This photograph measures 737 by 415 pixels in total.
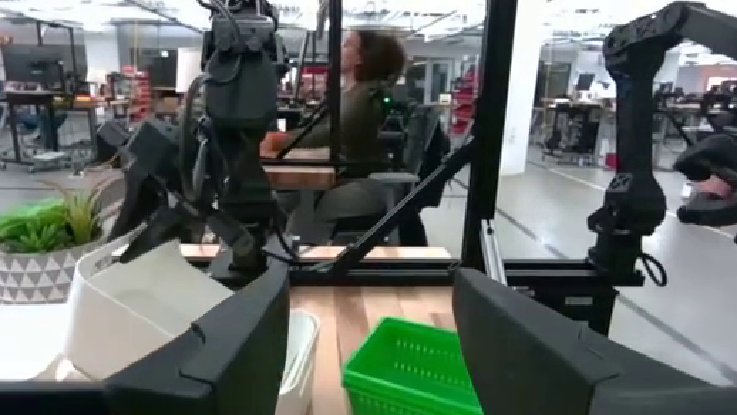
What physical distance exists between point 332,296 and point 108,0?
5.228 meters

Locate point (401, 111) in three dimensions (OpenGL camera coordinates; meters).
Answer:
(0.124, 0.367, -1.779)

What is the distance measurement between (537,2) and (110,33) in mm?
4426

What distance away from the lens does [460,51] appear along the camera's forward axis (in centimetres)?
484.0

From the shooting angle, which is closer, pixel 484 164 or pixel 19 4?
pixel 484 164

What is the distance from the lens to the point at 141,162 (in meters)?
0.434

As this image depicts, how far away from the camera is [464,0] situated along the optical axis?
4.643m

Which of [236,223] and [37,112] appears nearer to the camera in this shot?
[236,223]

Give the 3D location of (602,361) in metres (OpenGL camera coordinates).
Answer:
(0.033, -0.022, -0.066)

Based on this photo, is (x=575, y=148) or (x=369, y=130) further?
(x=575, y=148)

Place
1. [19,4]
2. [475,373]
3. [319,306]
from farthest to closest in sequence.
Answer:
[19,4]
[319,306]
[475,373]

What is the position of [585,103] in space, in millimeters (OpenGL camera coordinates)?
(2464, 1193, -5420)

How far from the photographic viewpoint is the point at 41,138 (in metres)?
4.738

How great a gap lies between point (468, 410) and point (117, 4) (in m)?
5.528

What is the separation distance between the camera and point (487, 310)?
0.292ft

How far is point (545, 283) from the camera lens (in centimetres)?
77.6

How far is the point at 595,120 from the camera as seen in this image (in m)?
5.523

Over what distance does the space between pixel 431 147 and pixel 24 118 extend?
5017 millimetres

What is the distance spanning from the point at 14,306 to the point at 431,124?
1.461 meters

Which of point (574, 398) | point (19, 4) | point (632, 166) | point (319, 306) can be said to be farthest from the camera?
point (19, 4)

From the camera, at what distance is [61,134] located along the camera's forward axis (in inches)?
191.68

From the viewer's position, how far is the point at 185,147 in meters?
0.437

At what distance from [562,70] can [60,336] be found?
18.998 feet
